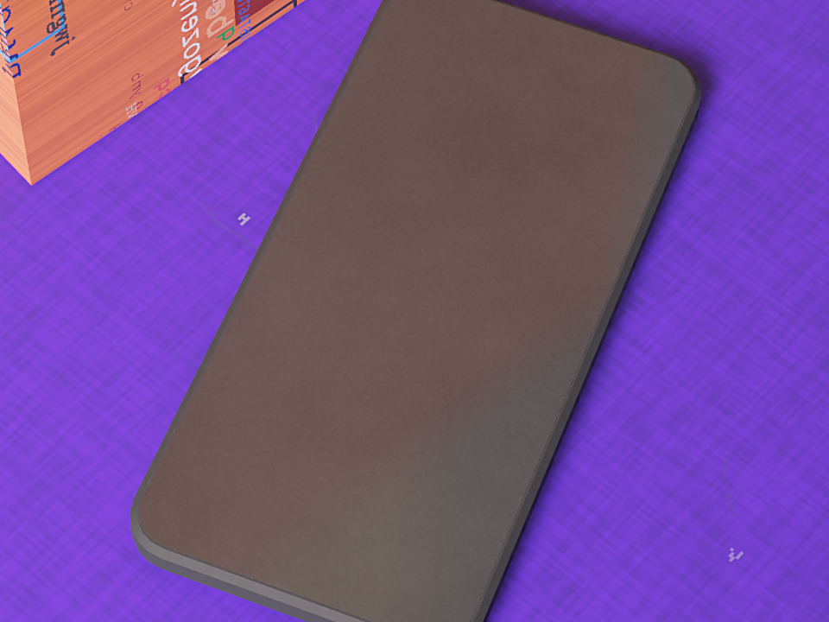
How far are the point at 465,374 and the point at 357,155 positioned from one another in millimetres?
60

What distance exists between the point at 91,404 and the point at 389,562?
0.075 meters

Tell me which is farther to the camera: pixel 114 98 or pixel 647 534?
pixel 114 98

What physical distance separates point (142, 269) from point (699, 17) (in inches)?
5.59

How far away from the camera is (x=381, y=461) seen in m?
0.618

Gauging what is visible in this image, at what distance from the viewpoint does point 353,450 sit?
0.619m

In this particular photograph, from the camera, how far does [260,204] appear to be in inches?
26.00

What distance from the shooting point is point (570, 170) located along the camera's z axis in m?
0.656

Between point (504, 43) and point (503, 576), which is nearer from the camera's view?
point (503, 576)

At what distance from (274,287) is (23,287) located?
0.055m

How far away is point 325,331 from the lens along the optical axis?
2.080ft

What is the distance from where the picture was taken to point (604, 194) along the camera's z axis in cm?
65.3

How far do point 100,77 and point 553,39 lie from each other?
102 mm

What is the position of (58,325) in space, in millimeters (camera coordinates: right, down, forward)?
(-76, 3, 644)

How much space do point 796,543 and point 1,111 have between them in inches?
7.57

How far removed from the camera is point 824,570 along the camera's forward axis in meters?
0.616

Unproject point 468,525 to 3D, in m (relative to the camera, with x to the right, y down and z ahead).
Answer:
(0.011, 0.044, 0.611)

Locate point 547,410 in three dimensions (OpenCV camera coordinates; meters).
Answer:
(0.027, 0.021, 0.625)

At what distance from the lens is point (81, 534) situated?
61.8 centimetres

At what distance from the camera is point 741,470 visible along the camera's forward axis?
0.627 metres
